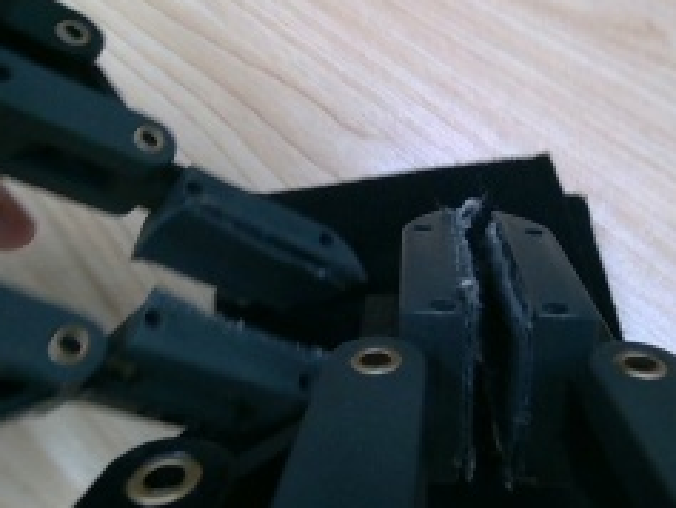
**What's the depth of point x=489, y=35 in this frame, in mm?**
Close to 196 mm.

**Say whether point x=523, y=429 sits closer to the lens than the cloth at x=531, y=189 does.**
yes

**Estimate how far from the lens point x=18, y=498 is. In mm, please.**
Looks like 145 mm.

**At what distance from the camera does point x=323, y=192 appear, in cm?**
Point x=323, y=192 sits about 17.2 cm away.

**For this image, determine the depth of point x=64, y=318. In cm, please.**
9.3 cm.

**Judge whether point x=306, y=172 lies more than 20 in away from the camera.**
no

